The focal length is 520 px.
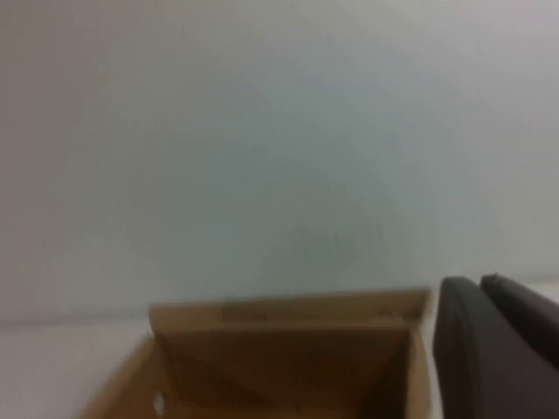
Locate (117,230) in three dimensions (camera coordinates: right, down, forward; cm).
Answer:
(-20.8, 2.1, 70.8)

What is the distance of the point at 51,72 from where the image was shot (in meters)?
0.624

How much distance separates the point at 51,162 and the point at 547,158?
61.2 centimetres

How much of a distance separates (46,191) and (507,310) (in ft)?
2.233

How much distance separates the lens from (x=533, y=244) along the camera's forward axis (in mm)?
689

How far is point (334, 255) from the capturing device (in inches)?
27.91

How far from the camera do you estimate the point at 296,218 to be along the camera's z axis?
0.688 meters

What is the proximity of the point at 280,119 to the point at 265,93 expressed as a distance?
0.035 m

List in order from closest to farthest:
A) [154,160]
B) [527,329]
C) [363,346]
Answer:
[527,329] → [363,346] → [154,160]

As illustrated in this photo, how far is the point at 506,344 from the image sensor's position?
0.085 metres

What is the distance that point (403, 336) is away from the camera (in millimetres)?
504

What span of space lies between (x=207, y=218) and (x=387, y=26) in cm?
32.0

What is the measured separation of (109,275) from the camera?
740mm

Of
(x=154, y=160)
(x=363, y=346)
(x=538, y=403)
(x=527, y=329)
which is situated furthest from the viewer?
(x=154, y=160)

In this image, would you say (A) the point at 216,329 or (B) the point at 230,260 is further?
(B) the point at 230,260

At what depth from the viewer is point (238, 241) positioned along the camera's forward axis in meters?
0.706

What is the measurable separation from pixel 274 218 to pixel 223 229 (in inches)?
2.79

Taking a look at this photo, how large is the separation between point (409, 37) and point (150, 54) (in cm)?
29.3

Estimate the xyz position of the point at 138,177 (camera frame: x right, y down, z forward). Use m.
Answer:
(-0.171, -0.048, 0.673)

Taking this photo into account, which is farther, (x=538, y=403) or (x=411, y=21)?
(x=411, y=21)

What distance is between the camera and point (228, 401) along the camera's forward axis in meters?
0.574

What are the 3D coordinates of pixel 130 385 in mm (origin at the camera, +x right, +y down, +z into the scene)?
(-132, 159, 493)
